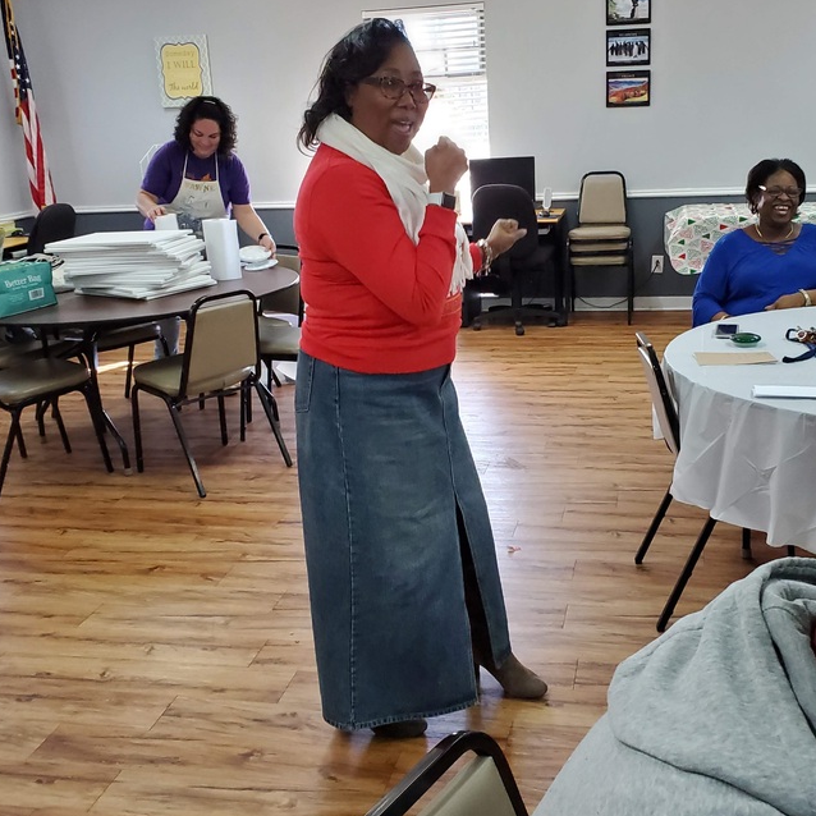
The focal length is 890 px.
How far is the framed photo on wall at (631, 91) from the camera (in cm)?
646.5
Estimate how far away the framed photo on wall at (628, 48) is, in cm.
639.1
